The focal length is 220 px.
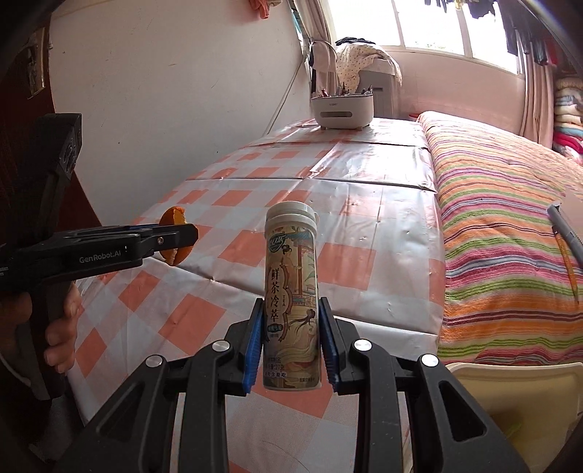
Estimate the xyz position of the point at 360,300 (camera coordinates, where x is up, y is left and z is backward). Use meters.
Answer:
(-0.044, -0.058, -0.178)

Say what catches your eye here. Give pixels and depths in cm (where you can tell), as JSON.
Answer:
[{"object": "bed", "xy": [502, 233]}, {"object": "tea bottle", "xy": [291, 298], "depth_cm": 10.3}, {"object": "pale container", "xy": [510, 381]}]

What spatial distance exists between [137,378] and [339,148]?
55.4cm

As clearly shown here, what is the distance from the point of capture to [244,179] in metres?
0.437

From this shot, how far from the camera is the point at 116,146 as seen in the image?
46.5cm

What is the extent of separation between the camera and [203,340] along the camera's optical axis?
0.171 meters

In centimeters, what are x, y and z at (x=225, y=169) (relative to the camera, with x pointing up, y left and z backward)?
(20.1, 16.9, -53.1)

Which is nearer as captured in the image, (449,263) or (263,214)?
(449,263)

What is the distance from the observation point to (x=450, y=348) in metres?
0.154

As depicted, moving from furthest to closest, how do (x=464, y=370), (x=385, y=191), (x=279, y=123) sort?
(x=279, y=123)
(x=385, y=191)
(x=464, y=370)

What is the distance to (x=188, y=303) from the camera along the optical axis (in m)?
0.206

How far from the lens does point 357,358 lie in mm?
73

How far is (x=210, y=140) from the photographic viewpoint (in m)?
0.781

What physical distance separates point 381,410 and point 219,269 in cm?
22.0

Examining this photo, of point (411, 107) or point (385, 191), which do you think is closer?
point (385, 191)

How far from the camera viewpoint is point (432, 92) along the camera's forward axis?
160.8cm

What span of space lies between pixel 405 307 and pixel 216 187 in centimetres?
41.1

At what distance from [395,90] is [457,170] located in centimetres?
175.9
